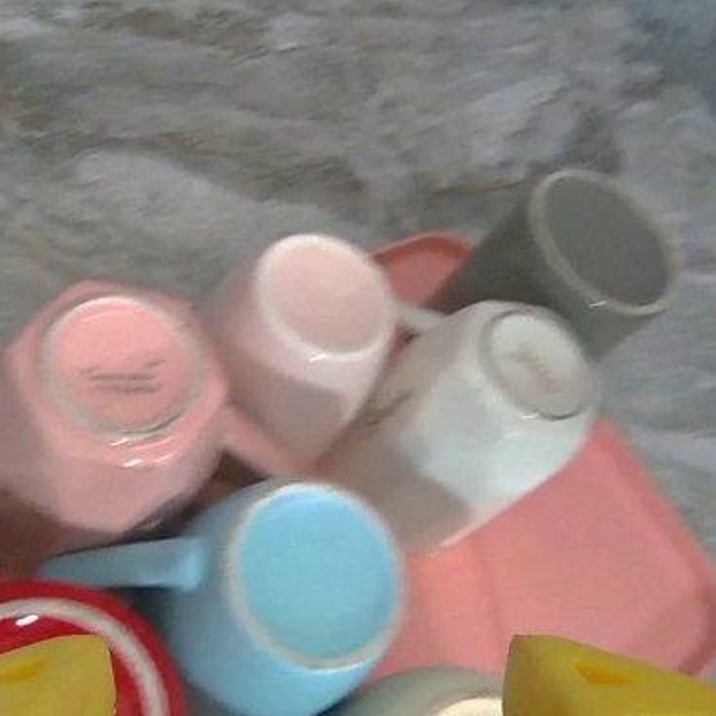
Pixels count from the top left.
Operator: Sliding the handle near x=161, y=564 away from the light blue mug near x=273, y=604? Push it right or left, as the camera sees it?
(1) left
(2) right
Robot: 1
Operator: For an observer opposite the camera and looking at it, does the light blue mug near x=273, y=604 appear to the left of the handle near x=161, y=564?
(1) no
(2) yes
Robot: 2
